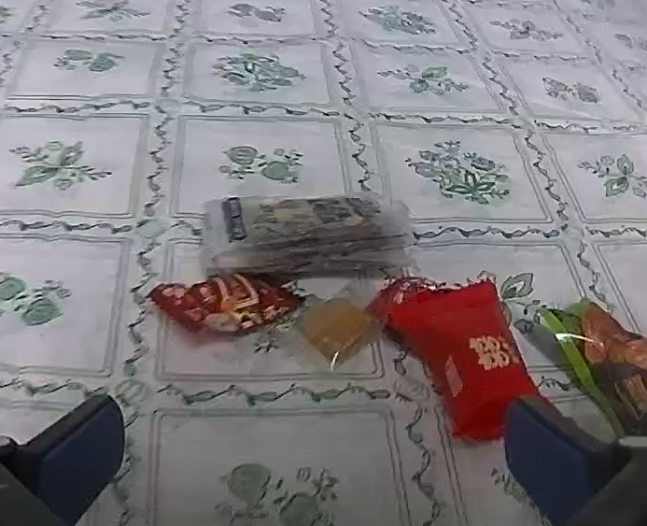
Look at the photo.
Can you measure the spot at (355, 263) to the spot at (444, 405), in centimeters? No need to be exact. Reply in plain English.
A string stretched from the spot at (355, 263) to the spot at (444, 405) would measure 7 cm.
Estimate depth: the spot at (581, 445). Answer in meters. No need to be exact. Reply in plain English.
The estimated depth of the spot at (581, 445) from the camera is 0.11 m.
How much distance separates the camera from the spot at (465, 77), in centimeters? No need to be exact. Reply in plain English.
The distance between the lens and the spot at (465, 77) is 42 cm.
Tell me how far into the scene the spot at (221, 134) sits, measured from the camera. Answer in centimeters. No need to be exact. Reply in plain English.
The z-distance from the camera to the spot at (221, 134) is 35 cm.
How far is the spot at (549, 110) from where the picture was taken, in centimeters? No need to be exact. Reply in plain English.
The camera is separated from the spot at (549, 110) by 41 cm.
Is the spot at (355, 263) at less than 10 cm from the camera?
No.
